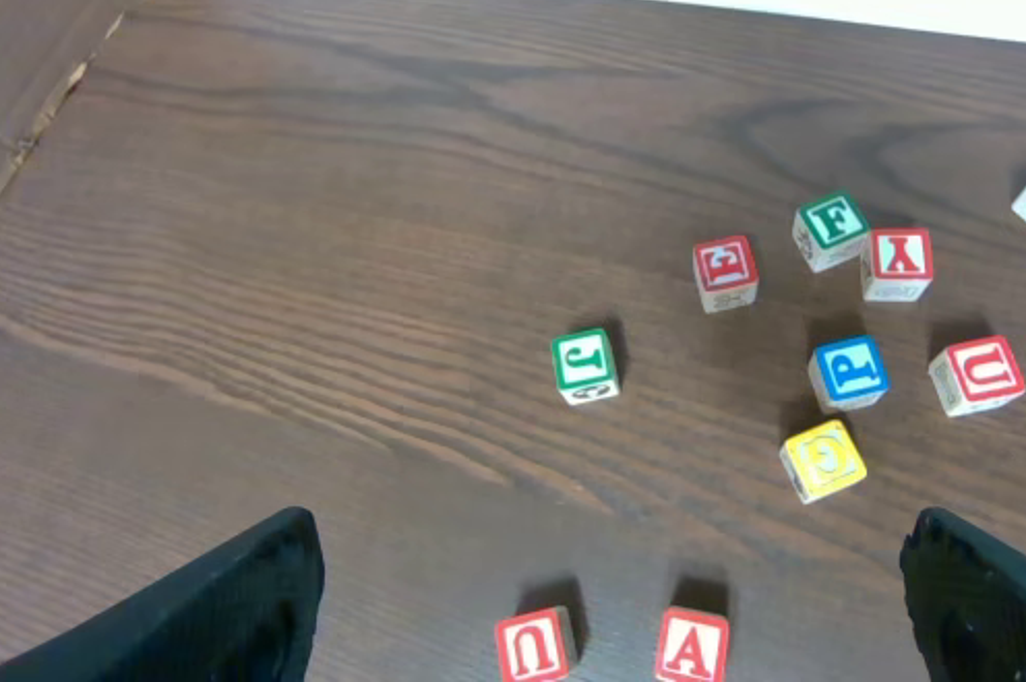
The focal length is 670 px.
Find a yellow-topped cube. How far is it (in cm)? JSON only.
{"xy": [820, 455], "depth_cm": 32.5}
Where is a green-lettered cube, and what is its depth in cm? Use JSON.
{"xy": [582, 350], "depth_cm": 36.2}
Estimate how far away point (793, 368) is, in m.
0.37
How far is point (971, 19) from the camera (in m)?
0.43
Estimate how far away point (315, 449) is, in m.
0.40
